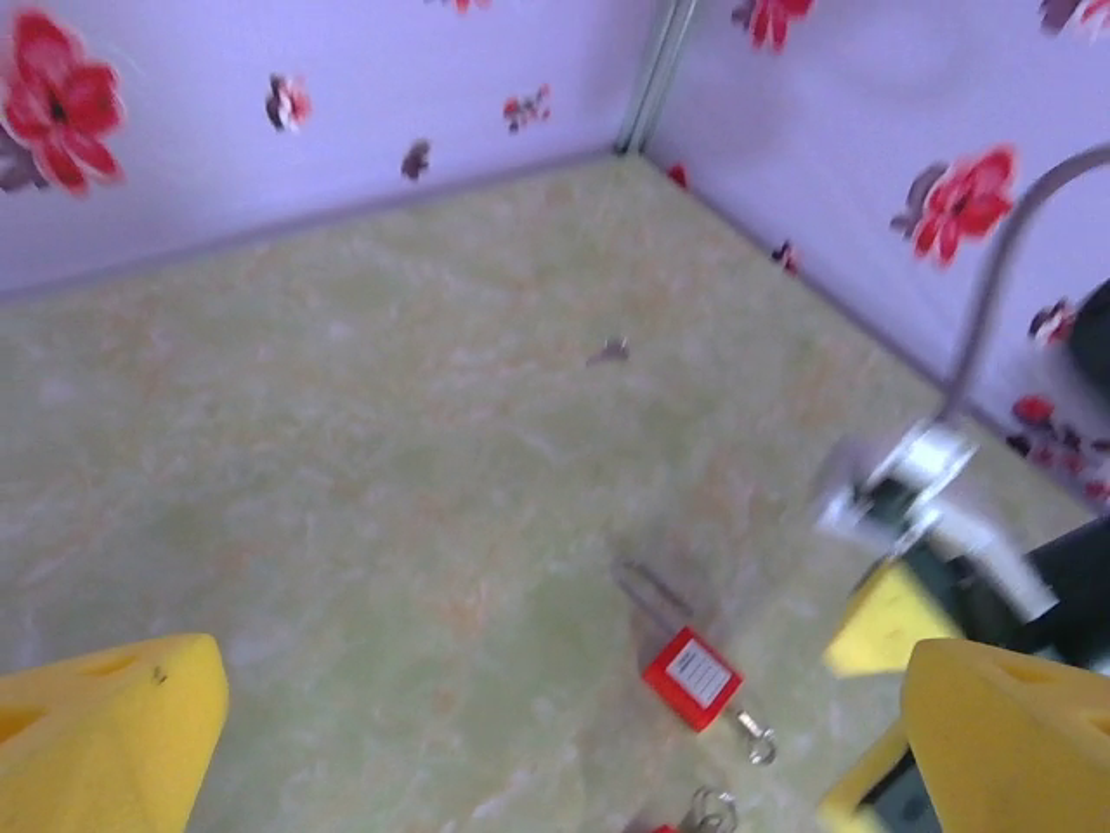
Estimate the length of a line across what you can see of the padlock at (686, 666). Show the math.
Actual size ≈ 4.1 cm
Opposite edges: (656, 690), (711, 648)
Size in pixels = √((711 - 656)² + (690 - 648)²) = 69 px
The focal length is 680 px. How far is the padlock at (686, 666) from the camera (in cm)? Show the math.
Depth = focal length × actual size / size in pixels = 680 × 4.1 / 69 = 40.4 cm
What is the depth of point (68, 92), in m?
0.433
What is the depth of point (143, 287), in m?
0.502
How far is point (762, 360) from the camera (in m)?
0.629
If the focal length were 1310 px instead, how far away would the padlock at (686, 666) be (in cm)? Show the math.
Depth = focal length × actual size / size in pixels = 1310 × 4.1 / 69 = 77.8 cm
